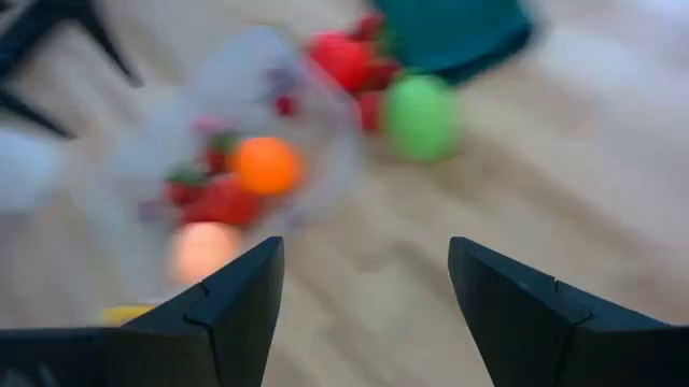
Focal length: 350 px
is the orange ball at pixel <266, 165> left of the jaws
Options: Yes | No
Yes
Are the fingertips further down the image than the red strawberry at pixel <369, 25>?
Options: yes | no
yes
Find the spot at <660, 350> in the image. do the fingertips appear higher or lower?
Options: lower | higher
higher
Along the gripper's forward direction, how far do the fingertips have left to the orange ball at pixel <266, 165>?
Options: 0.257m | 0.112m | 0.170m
0.170m
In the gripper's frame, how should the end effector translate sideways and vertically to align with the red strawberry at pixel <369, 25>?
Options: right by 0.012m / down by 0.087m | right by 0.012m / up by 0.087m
right by 0.012m / up by 0.087m
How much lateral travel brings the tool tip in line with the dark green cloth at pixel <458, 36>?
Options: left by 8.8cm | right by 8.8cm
right by 8.8cm
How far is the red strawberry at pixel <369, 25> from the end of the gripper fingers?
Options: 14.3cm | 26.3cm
26.3cm
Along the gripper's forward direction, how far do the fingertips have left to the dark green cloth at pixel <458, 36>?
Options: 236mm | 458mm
236mm
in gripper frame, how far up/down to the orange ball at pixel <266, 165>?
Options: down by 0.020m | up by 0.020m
down by 0.020m
